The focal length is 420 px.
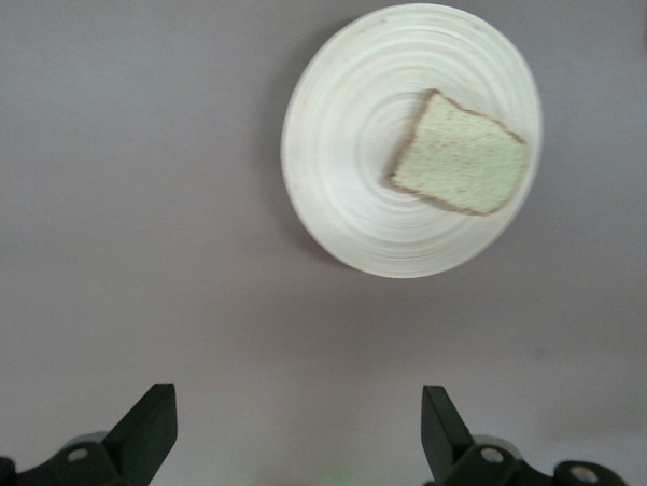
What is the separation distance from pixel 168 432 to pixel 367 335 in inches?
17.93

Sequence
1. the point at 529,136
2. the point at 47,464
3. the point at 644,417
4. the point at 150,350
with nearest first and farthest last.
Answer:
the point at 47,464
the point at 529,136
the point at 150,350
the point at 644,417

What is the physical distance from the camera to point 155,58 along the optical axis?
0.442 meters

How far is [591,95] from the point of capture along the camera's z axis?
52.8 cm

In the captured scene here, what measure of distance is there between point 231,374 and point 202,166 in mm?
280

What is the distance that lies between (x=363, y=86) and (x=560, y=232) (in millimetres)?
345

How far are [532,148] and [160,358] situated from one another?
1.752 feet

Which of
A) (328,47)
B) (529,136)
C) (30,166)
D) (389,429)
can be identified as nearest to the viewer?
(328,47)

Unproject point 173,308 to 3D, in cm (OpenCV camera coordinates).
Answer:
(-18.9, 8.3, 52.5)

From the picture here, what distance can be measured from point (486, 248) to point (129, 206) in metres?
0.458

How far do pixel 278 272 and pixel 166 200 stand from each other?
0.522ft

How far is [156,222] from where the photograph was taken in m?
0.492

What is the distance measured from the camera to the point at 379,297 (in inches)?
22.35

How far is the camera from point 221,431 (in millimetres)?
589

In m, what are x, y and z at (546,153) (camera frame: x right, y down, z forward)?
(0.291, -0.117, 0.543)

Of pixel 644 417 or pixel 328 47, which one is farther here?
pixel 644 417

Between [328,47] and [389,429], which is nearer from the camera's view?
[328,47]

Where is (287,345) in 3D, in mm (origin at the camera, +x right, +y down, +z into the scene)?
(-48, 139, 565)

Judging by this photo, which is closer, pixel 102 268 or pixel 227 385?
pixel 102 268

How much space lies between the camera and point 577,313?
2.040 feet

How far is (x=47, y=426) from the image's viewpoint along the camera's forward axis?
21.53 inches

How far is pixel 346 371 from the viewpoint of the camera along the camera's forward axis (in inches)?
23.25

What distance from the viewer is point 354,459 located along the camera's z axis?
2.103 feet
